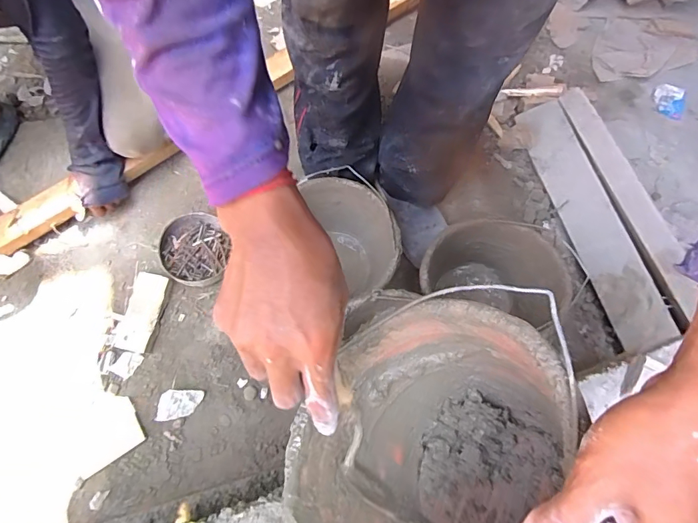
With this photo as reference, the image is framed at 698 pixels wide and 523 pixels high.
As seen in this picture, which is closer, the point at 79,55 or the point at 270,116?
the point at 270,116

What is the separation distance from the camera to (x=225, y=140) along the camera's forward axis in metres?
0.262

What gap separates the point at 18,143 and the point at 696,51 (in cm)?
158.2

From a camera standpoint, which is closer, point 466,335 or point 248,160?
point 248,160

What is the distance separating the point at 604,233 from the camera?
0.848 metres

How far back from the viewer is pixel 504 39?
549 millimetres

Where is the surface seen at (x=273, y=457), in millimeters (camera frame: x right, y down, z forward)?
(-130, 340, 760)

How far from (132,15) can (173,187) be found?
2.372ft

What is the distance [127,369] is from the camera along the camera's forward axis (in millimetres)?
794

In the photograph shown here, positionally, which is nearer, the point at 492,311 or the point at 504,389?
the point at 492,311

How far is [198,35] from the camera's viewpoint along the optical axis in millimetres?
250

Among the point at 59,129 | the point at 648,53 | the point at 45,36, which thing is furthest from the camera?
the point at 648,53

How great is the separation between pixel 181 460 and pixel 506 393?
595 millimetres

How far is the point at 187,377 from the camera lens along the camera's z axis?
80.3 cm

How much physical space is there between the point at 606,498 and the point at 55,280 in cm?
95.1

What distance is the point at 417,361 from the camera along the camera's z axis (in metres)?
0.418

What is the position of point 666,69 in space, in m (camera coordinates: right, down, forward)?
(0.753, -0.454, 1.038)

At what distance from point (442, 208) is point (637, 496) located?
763mm

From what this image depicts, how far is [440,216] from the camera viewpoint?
0.890m

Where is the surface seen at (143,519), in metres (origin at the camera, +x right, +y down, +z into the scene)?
(-0.301, 0.378, 0.643)

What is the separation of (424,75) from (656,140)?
2.147ft

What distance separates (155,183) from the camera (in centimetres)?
91.5

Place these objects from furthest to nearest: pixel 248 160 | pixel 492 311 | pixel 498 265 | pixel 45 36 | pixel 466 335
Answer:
pixel 498 265
pixel 45 36
pixel 466 335
pixel 492 311
pixel 248 160
